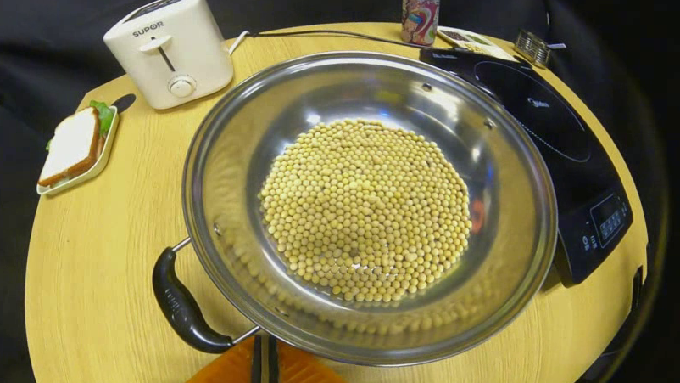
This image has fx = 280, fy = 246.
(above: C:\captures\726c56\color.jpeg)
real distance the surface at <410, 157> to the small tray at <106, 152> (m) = 0.359
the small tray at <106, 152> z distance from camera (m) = 0.250
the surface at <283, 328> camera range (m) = 0.115
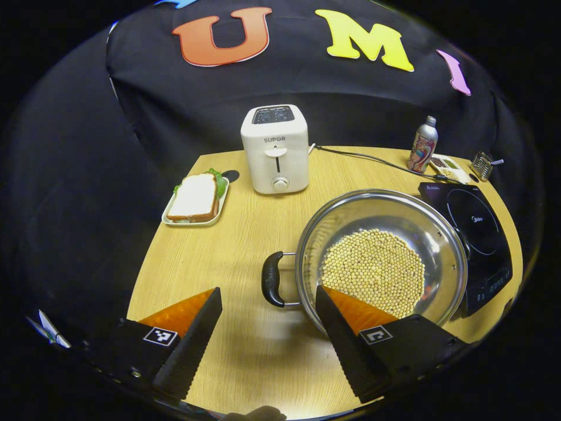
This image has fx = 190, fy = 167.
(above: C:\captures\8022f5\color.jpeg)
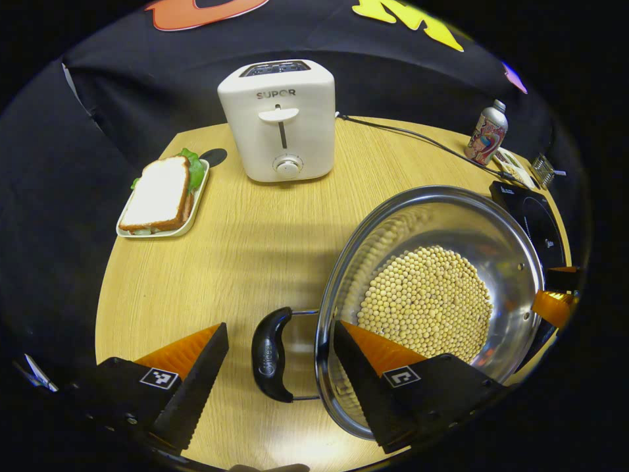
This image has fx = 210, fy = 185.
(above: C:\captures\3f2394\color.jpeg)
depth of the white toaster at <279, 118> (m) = 0.173
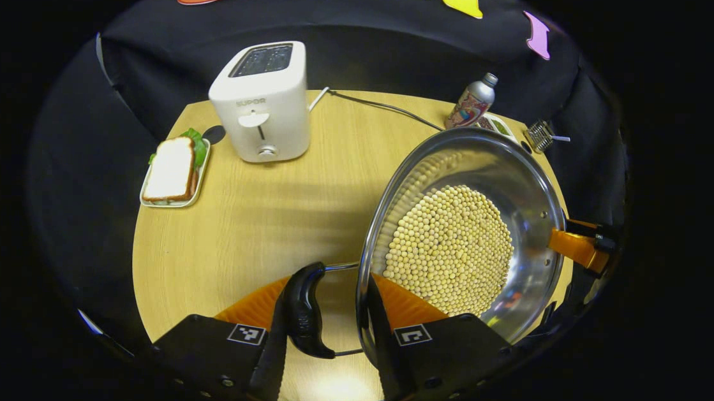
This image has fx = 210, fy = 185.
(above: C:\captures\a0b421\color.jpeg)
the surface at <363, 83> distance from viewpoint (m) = 0.343
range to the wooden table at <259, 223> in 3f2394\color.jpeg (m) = 0.243
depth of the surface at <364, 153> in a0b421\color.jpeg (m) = 0.237
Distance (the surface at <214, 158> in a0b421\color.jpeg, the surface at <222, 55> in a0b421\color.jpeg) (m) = 0.297
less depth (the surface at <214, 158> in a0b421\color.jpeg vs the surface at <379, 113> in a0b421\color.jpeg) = surface at <214, 158> in a0b421\color.jpeg
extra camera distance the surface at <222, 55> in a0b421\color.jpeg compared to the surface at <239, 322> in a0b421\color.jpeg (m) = 0.169
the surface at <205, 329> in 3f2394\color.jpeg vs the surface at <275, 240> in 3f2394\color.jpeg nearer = surface at <205, 329> in 3f2394\color.jpeg
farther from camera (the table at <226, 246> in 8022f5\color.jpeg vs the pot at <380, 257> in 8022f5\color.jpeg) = table
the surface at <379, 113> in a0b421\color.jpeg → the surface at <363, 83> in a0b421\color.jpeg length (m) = 0.138
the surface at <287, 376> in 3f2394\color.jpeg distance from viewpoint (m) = 0.156
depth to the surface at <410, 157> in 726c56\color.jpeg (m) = 0.250
